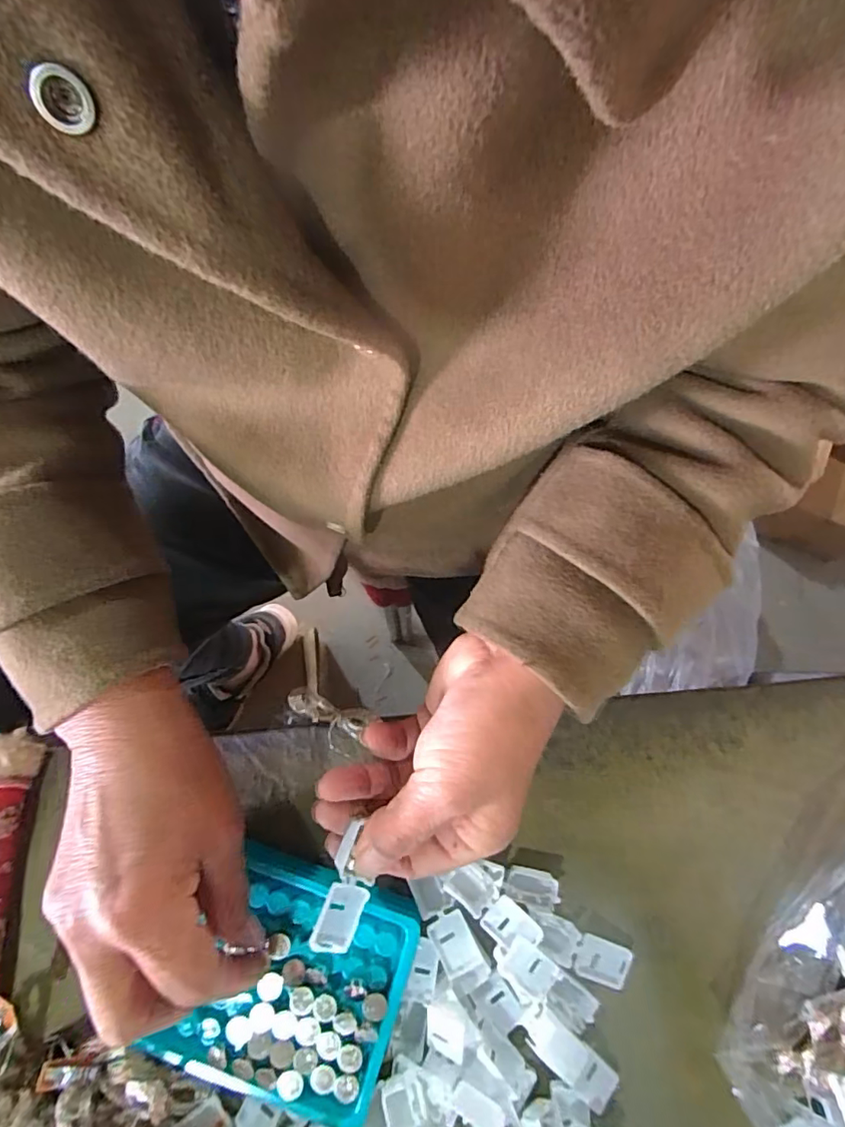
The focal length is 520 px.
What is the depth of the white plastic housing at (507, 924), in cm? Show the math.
Edge pixels: (494, 901), (537, 946)
Real span ≈ 3.1 cm
Span in the image = sqrt((537 - 494)^2 + (946 - 901)^2) = 62 px
Distance from the camera = focal length * real span / span in the image = 520 * 3.1 / 62 = 26.0 cm
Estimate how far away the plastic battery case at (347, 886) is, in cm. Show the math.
Edge pixels: (364, 821), (323, 953)
Real span ≈ 6.2 cm
Span in the image = sqrt((364 - 323)^2 + (953 - 821)^2) = 138 px
Distance from the camera = focal length * real span / span in the image = 520 * 6.2 / 138 = 23.4 cm
